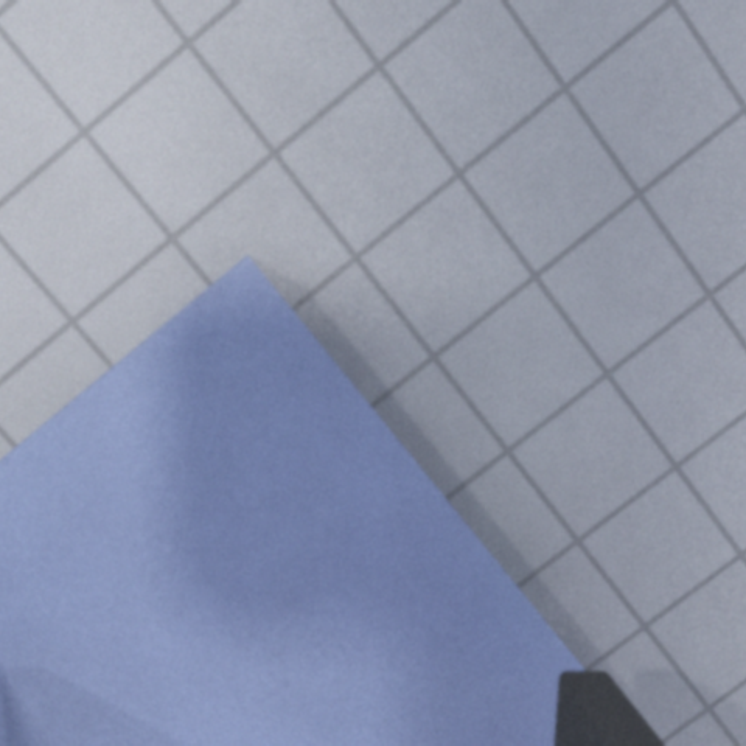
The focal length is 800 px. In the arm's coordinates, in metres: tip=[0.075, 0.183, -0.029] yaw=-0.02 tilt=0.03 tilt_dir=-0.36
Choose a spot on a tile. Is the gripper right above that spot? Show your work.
Tile: at (202, 569)
Going straight down, the gripper lands at: (258, 667)
Offset right in the picture ≈ -0.007 m
Offset up in the picture ≈ 0.014 m
Picture right, in the arm's axes = (cos(yaw), sin(yaw)) = (cos(-0.02), sin(-0.02)) = (1.000, -0.020)
Picture up, in the arm's axes = (-sin(yaw), cos(yaw)) = (0.020, 1.000)
Move = offset right × picture right + offset up × picture up = -0.007 × (1.000, -0.020) + 0.014 × (0.020, 1.000) = (-0.007, 0.014) m
Goal = tip + move = (0.075, 0.183) + (-0.007, 0.014) = (0.068, 0.197) m
Length of the move = √((-0.007)² + 0.014²) = 0.016 m
Lined up (within 0.02 m)? 0.016 < 0.02, so yes
